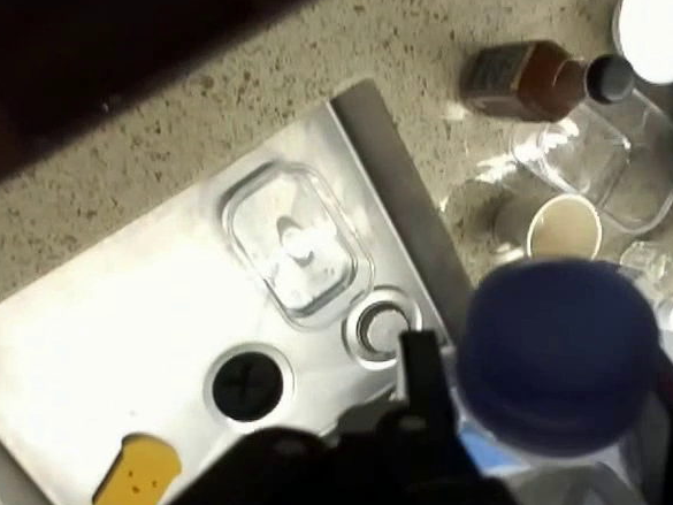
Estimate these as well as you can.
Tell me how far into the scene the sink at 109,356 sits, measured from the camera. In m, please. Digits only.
0.978
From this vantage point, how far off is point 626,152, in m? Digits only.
1.002
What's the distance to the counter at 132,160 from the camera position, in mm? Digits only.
794
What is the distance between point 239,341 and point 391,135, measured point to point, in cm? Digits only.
31.6
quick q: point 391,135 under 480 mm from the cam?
No.
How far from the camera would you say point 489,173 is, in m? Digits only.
0.940
